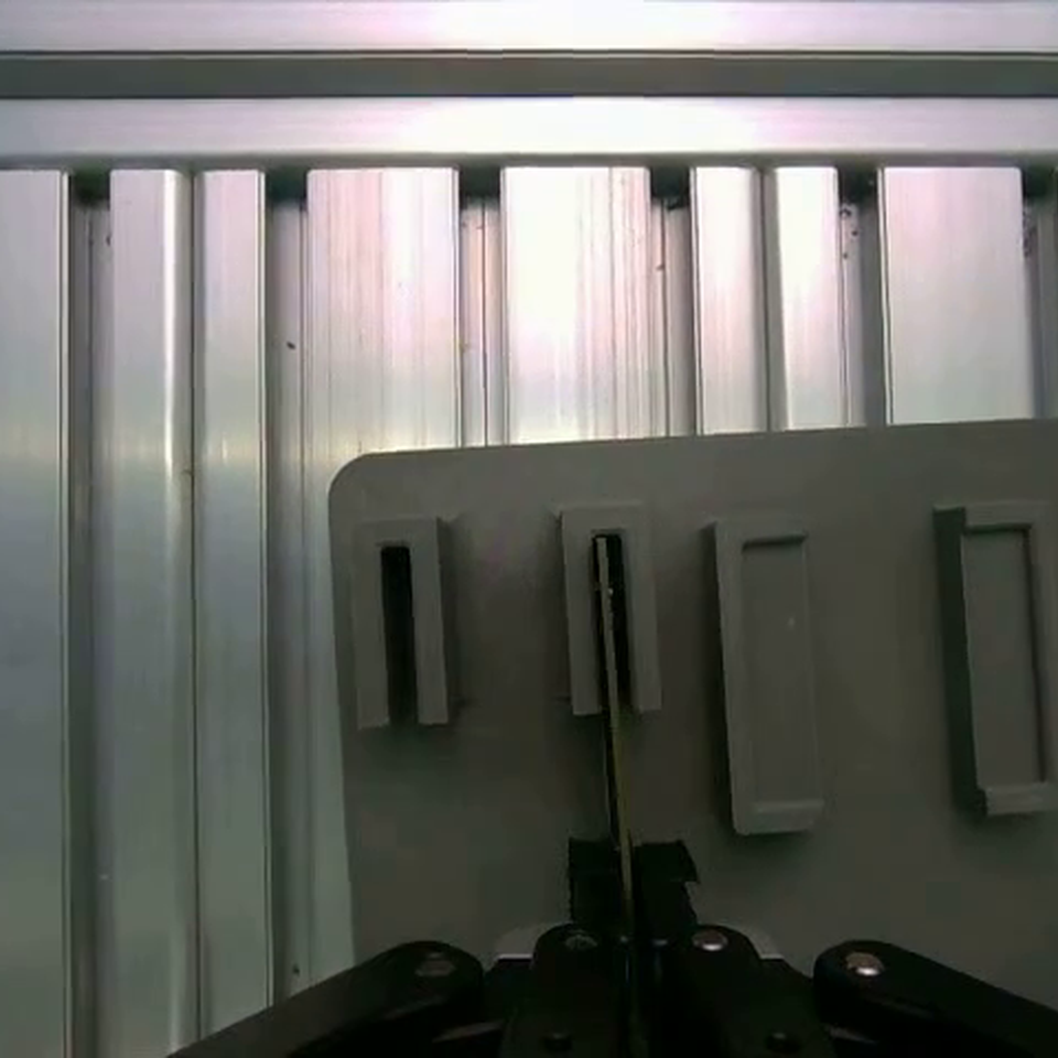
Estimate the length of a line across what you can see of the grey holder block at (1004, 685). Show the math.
Actual size ≈ 5.9 cm
Edges: (994, 502), (1012, 815)
Size in pixels = √((1012 - 994)² + (815 - 502)²) = 314 px
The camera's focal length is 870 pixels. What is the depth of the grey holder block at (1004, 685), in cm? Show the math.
Depth = focal length · actual size / size in pixels = 870 · 5.9 / 314 = 16.3 cm
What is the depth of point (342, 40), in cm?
18.0
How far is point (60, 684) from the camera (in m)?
0.175
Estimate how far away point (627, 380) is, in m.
0.182
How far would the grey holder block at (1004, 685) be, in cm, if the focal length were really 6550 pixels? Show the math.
Depth = focal length · actual size / size in pixels = 6550 · 5.9 / 314 = 123.1 cm
